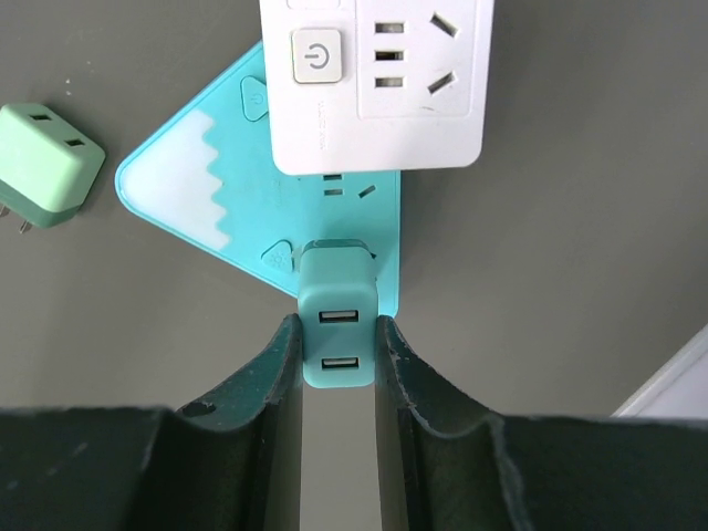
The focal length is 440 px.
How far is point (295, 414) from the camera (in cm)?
10.3
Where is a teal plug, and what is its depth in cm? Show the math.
Position in the image: (50, 163)
Opposite edges: (52, 112), (52, 226)
Apparent span = 226 - 112 = 114 px
Actual span ~ 5.5 cm
Depth = focal length * actual span / apparent span = 440 * 5.5 / 114 = 21.2 cm
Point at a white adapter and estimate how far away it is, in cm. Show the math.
Position in the image: (377, 82)
Opposite edges: (268, 87), (486, 87)
Apparent span = 486 - 268 = 218 px
Actual span ~ 5.7 cm
Depth = focal length * actual span / apparent span = 440 * 5.7 / 218 = 11.5 cm
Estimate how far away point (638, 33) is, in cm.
17.8
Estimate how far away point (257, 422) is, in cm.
6.6
